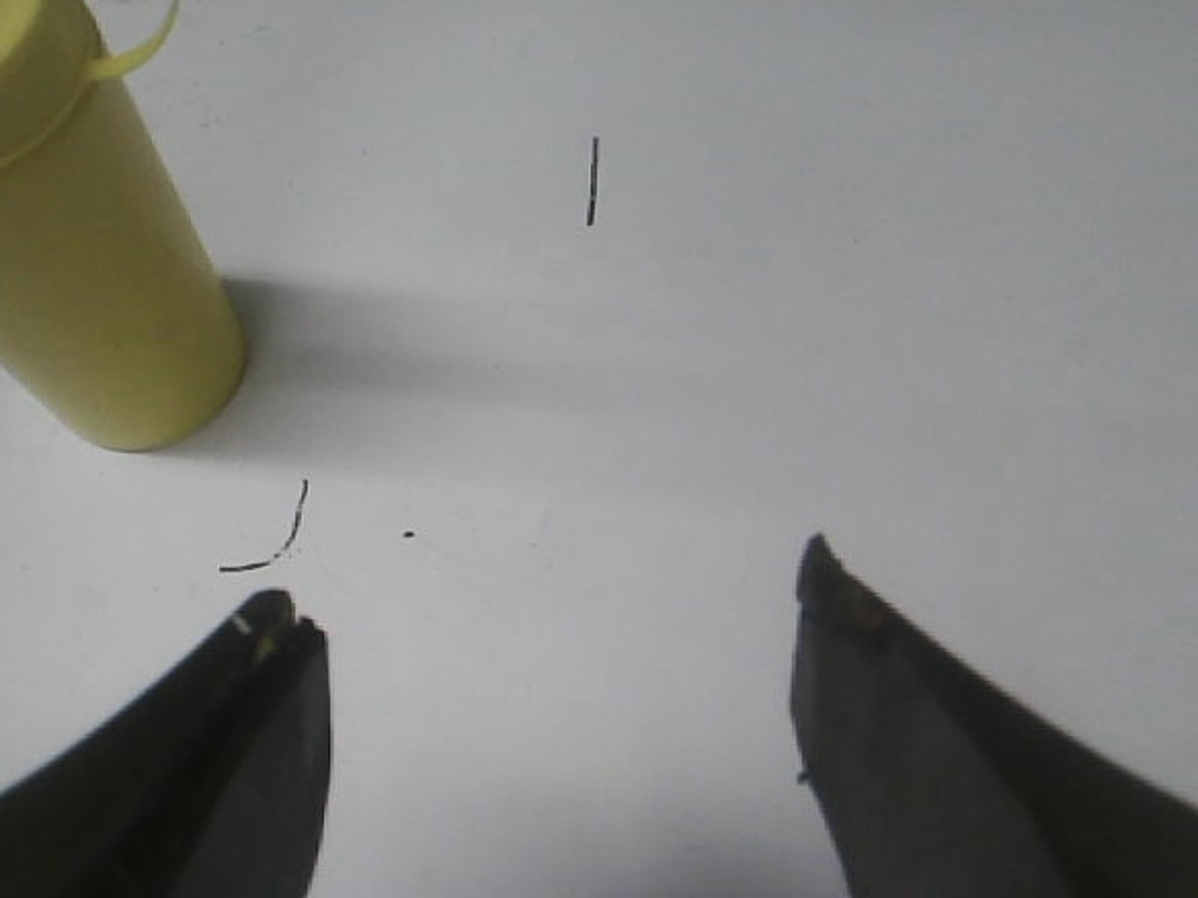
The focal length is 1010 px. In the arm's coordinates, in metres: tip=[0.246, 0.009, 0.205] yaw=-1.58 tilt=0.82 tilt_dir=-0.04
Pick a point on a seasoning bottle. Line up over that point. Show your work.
Seasoning bottle: pixel (50, 222)
Where the gripper would land: (537, 791)
Offset right in the image ~ -0.101 m
Offset up in the image ~ 0.100 m
Image right, in the arm's axes = (cos(yaw), sin(yaw)) = (cos(-1.58), sin(-1.58)) = (-0.009, -1.000)
Image up, in the arm's axes = (-sin(yaw), cos(yaw)) = (1.000, -0.009)
Move = offset right * image right + offset up * image up = -0.101 * (-0.009, -1.000) + 0.100 * (1.000, -0.009) = (0.101, 0.100) m
New position = tip + move = (0.246, 0.009) + (0.101, 0.100) = (0.347, 0.109) m
Distance to move = sqrt(0.101**2 + 0.100**2) = 0.142 m
Lined up before moving (within 0.02 m)? 0.142 >= 0.02, so no
